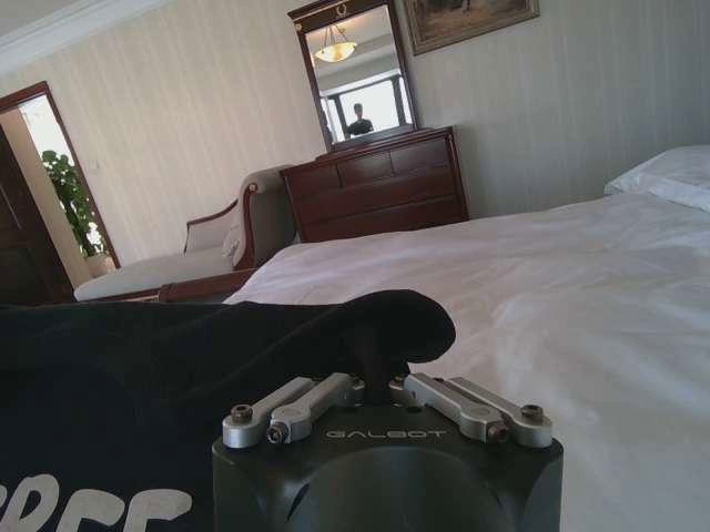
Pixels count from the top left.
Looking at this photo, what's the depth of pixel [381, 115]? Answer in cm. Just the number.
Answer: 310.0
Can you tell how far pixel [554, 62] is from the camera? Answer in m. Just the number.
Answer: 2.745
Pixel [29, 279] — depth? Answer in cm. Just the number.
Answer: 423.0
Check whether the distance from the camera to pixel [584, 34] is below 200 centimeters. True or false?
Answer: False
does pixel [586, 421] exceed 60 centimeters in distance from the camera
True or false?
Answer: False
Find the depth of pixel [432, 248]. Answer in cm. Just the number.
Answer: 103.3
